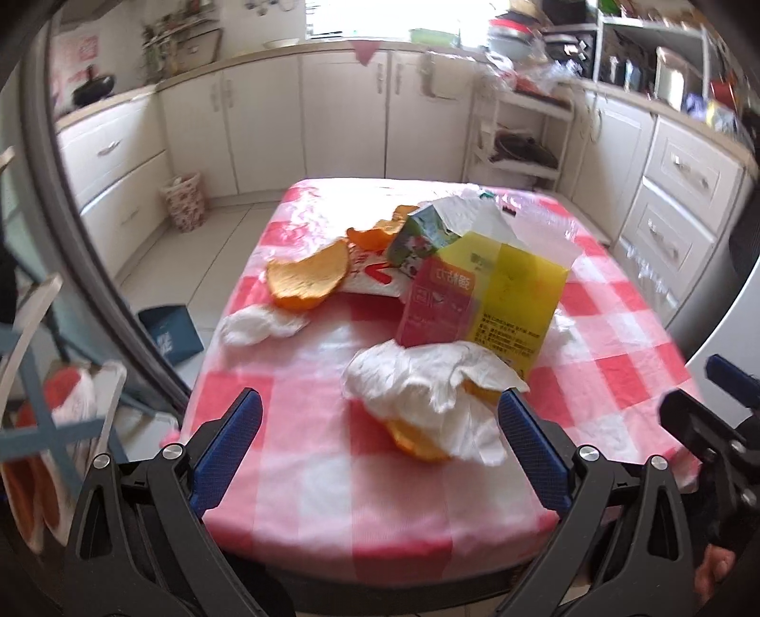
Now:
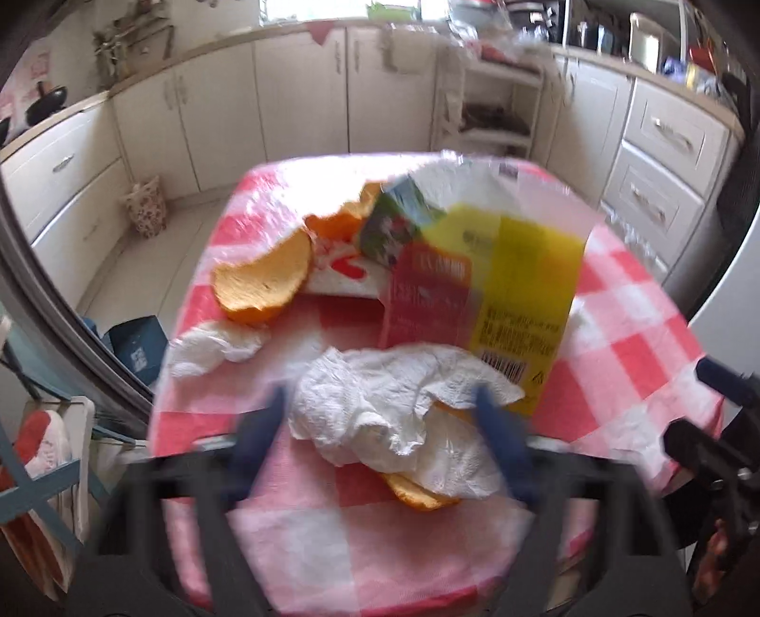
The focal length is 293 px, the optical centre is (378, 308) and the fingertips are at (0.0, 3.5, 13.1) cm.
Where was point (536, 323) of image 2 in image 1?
[521, 330]
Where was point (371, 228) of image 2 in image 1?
[399, 243]
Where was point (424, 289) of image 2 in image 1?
[437, 295]
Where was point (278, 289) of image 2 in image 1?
[318, 285]
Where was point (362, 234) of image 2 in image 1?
[391, 248]
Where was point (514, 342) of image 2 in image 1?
[502, 343]
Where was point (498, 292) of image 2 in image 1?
[493, 302]
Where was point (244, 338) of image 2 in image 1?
[287, 320]
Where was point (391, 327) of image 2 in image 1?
[407, 322]
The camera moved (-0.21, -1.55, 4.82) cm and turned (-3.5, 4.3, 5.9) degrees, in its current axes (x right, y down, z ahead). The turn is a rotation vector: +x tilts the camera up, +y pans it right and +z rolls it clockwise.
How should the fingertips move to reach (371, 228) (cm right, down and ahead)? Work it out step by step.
In image 1: (399, 243)
Lens distortion: small
Without the rotation = (399, 243) rotated by (3.5, -4.3, -5.9) degrees = (369, 223)
Disparity in y = 223 - 228 = -5 px, too small to triangulate
Estimated depth ≈ 16.0 cm
Right of the camera = (x - centre x) × depth / focal length = (371 - 378) × 16.0 / 293 = -0.4 cm
Down from the camera = (y - centre y) × depth / focal length = (228 - 308) × 16.0 / 293 = -4.4 cm
Offset = (right, down, depth) - fingertips = (-0.4, -4.4, 16.0) - (0.0, 3.5, 13.1) = (-0.4, -7.9, 2.9) cm
Between the fingers? no
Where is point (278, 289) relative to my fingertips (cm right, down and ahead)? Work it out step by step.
In image 1: (318, 285)
Lens distortion: small
Without the rotation = (318, 285) rotated by (3.5, -4.3, -5.9) degrees = (291, 274)
Disparity in y = 274 - 289 = -15 px
Pixels from centre = 274 - 308 = -34 px
Depth = (focal length × move down - pixels from centre × move ahead) / disparity = (293 × (-1.55) - (-34) × 4.82) / (-15) = (-454.15 - (-163.88)) / (-15) = -290.27 / (-15) = 19.4 cm
Right of the camera ≈ -6.9 cm
Down from the camera ≈ -1.3 cm
Offset = (right, down, depth) - fingertips = (-6.9, -1.3, 19.4) - (0.0, 3.5, 13.1) = (-6.9, -4.8, 6.3) cm
Between the fingers? no
